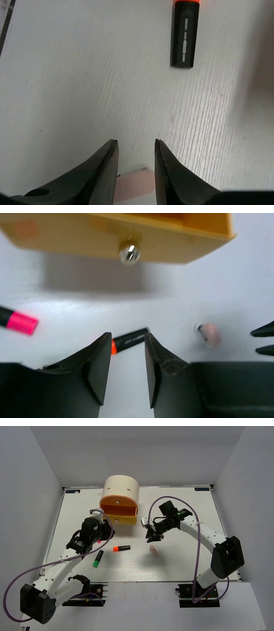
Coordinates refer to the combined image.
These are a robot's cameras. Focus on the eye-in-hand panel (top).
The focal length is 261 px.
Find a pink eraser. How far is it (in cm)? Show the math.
Pixel: (133, 183)
Endpoints: (129, 172), (137, 197)
Apparent size = √((137 - 129)² + (197 - 172)²) = 26 px
Actual size ≈ 2.4 cm
Depth = focal length × actual size / apparent size = 261 × 2.4 / 26 = 24.1 cm
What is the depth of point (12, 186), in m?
0.28
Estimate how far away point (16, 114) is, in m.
0.29
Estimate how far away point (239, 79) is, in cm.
29.4
